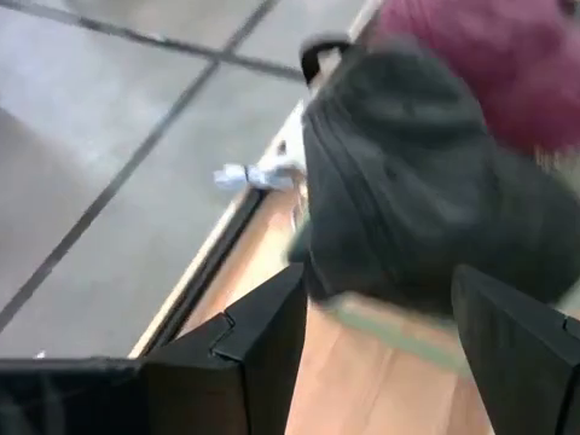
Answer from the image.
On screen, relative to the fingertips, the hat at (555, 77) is higher.
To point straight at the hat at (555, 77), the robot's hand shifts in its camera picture up.
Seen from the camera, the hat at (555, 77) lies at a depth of 29.9 cm.
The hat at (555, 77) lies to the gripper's right.
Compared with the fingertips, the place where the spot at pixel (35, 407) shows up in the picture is lower.
